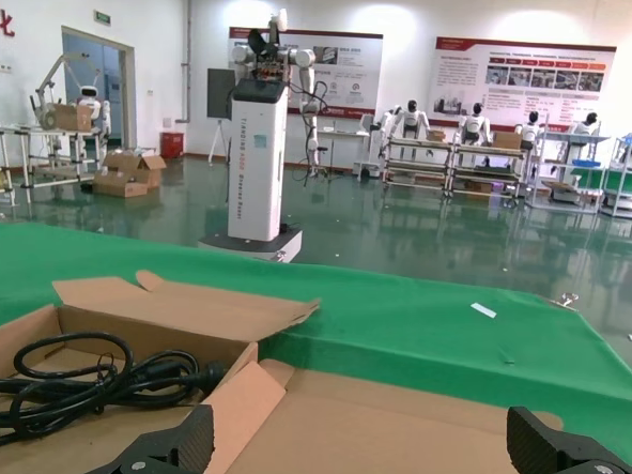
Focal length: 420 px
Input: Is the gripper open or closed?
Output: It's open.
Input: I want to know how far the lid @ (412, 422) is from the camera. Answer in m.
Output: 0.39
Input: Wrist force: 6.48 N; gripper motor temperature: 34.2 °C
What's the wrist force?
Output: 6.48 N
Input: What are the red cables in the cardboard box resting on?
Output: The cables in the box are black, not red, and they rest on the cardboard inside it.
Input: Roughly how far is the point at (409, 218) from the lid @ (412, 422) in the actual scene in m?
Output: 4.23
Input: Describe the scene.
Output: An open cardboard box holding black cables sits on a green-covered surface in the foreground. Behind it, a tall white robot stands on a shiny green floor in a large room. Several more robots, shelves and wall posters are visible in the background.
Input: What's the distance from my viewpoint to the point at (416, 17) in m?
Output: 6.08
